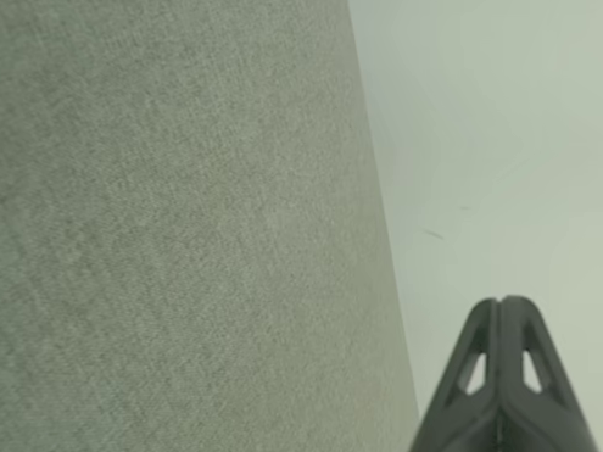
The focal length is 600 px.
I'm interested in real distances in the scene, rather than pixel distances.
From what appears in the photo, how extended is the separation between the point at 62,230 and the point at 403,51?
15.67 inches

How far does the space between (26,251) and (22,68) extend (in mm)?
46

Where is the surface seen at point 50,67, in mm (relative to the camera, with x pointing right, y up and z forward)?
(-63, 41, 186)

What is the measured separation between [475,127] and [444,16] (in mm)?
94

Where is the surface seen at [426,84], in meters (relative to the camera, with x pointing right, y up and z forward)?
(0.109, 0.125, 0.524)

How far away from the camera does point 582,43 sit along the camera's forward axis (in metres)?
0.46

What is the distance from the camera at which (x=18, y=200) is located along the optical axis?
17.7 centimetres

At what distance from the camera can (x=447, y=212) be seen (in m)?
0.54

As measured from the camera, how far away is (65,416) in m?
0.18

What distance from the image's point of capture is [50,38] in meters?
0.19

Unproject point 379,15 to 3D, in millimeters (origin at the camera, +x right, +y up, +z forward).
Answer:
(67, 177, 517)

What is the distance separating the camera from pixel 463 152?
0.52 m

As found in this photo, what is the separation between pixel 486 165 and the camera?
0.52 metres

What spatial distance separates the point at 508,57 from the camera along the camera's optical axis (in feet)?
1.60

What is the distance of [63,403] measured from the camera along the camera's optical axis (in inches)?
7.19

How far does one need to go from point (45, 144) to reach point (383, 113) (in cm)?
39.4
